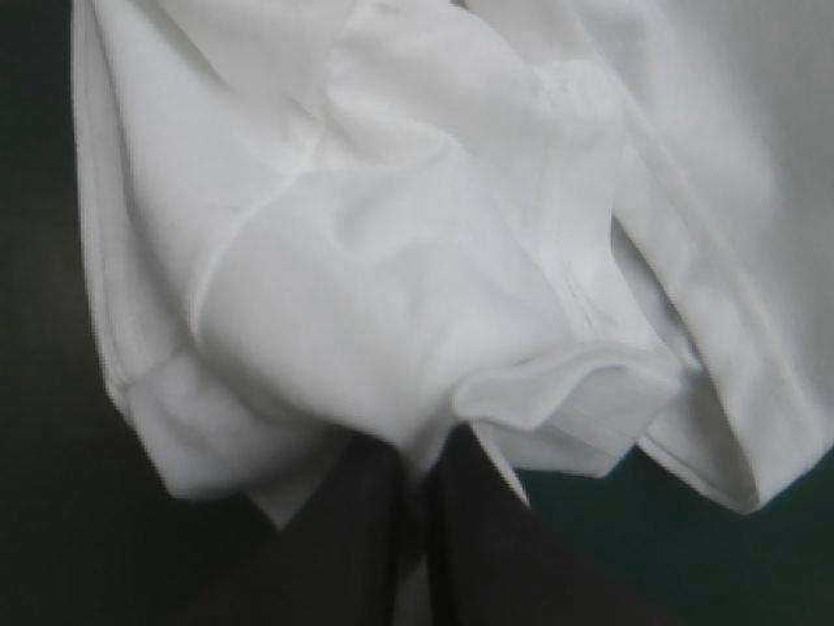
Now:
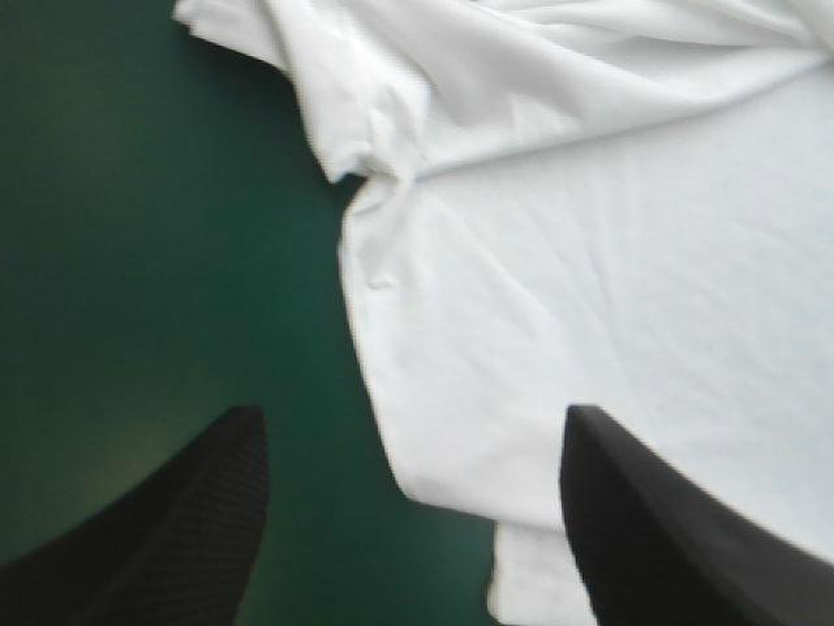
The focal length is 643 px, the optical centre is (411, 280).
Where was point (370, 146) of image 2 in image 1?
out of view
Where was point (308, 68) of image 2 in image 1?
out of view
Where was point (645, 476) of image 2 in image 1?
on the gripper
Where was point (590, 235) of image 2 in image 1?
out of view
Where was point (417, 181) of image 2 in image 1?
out of view
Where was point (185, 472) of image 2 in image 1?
on the gripper
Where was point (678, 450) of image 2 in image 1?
out of view
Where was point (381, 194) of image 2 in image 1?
out of view
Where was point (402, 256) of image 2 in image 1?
out of view
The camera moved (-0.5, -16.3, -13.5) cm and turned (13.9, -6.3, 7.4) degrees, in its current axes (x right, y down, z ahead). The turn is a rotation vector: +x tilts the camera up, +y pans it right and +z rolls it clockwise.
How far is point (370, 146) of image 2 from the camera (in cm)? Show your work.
Match in image 1: out of view, so can't triangulate
Depth ≈ 34.7 cm
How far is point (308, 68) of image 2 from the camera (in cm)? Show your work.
Match in image 1: out of view, so can't triangulate
Depth ≈ 34.7 cm
